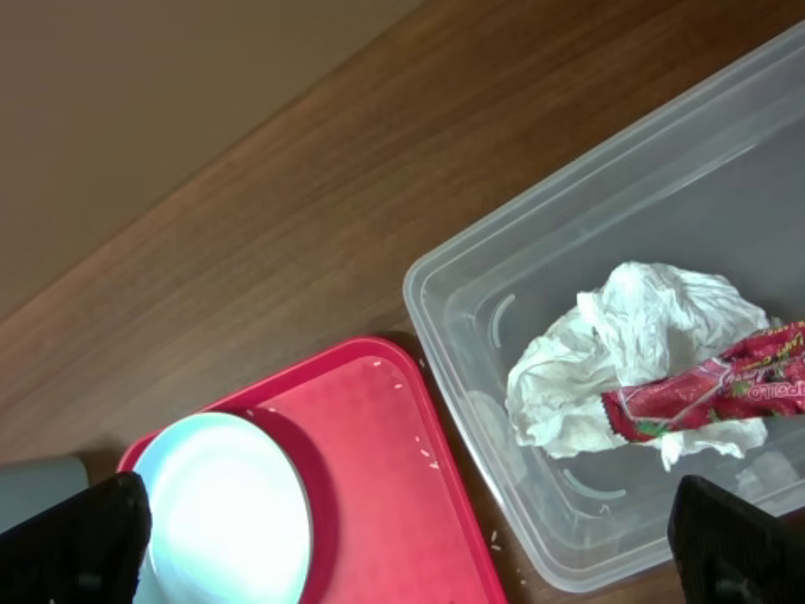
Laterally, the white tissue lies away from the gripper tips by 0.15 m right.
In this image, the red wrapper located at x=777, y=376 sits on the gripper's right.
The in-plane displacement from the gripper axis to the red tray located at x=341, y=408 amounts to 0.05 m left and 0.18 m down.
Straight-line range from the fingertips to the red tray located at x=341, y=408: 0.33 m.
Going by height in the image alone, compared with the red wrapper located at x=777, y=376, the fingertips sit lower.
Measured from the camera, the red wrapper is 0.29 m away.
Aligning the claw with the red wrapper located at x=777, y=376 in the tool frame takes 0.20 m right and 0.09 m down.
